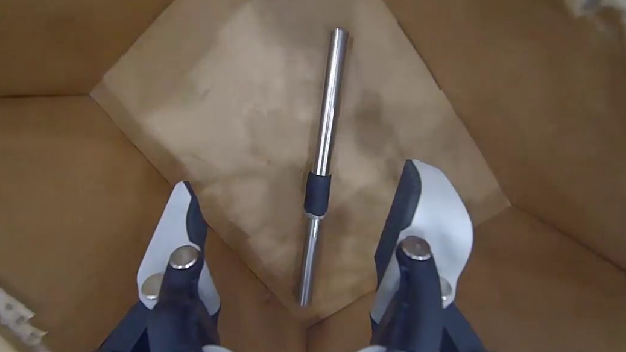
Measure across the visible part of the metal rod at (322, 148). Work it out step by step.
Real size ≈ 22.9 cm
Endpoints: (304, 305), (336, 27)
Size in pixels = √((336 − 304)² + (305 − 27)²) = 280 px
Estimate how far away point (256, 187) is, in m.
0.250
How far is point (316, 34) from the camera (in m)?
0.213
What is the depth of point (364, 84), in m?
0.222
